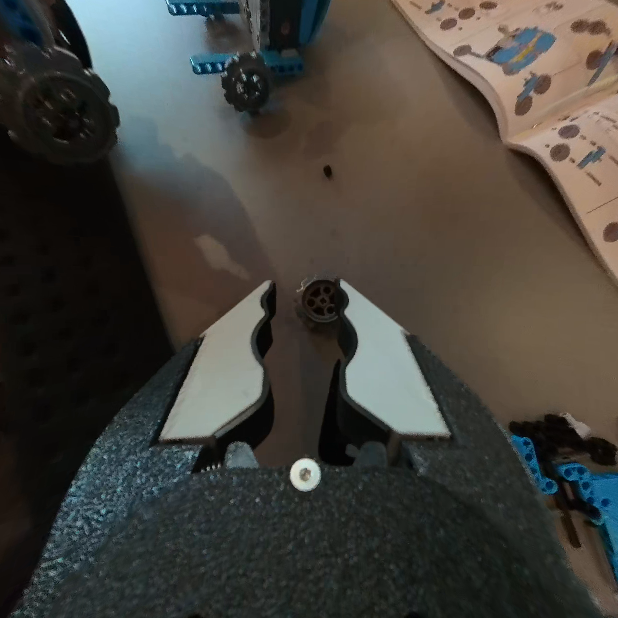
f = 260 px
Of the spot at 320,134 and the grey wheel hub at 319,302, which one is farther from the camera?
spot at 320,134
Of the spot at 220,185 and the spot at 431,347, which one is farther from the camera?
spot at 220,185
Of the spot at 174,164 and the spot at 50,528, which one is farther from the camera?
spot at 174,164
